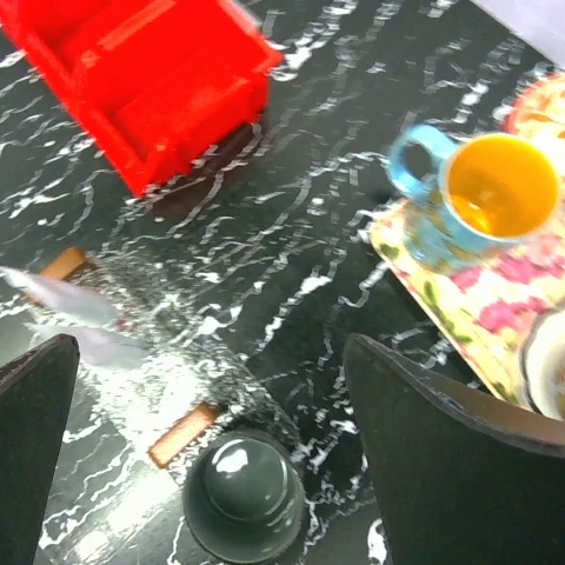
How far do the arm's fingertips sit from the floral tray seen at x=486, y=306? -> 37.7 cm
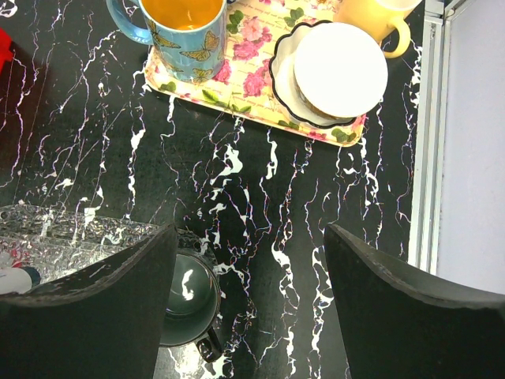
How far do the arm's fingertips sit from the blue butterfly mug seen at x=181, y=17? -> 32.0 cm
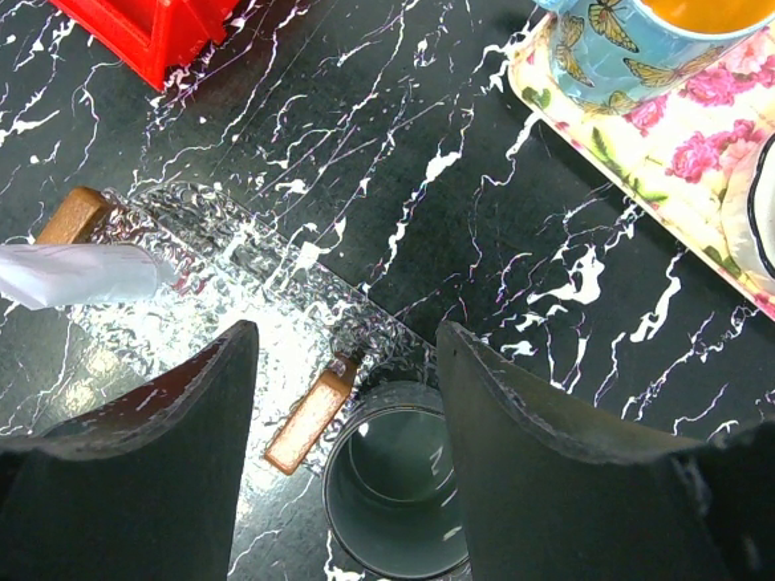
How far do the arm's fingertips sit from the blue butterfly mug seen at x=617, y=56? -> 23.1 cm
